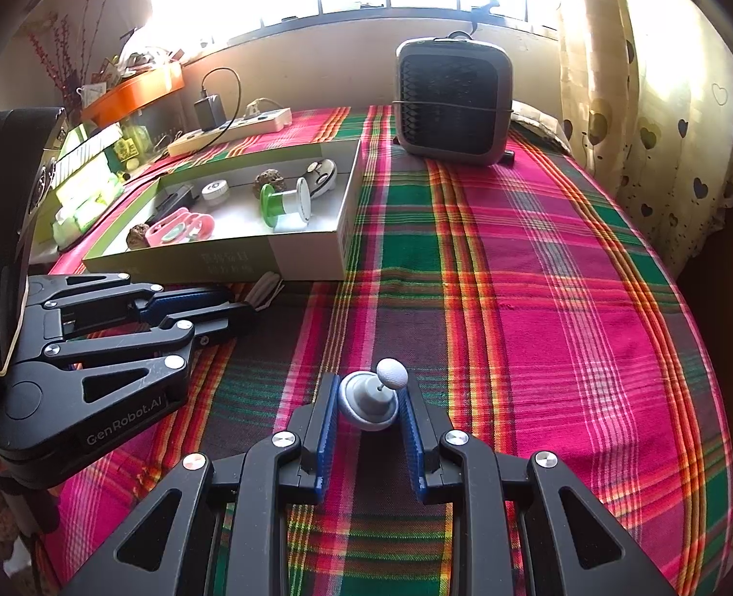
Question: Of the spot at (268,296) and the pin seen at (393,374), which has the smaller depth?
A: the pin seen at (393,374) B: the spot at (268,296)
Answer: A

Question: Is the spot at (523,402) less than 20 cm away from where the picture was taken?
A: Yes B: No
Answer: A

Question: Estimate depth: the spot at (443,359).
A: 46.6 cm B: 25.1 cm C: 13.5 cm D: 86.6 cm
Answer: C

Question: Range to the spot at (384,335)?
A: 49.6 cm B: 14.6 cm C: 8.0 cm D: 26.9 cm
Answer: B

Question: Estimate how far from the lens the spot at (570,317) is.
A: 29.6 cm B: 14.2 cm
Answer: B

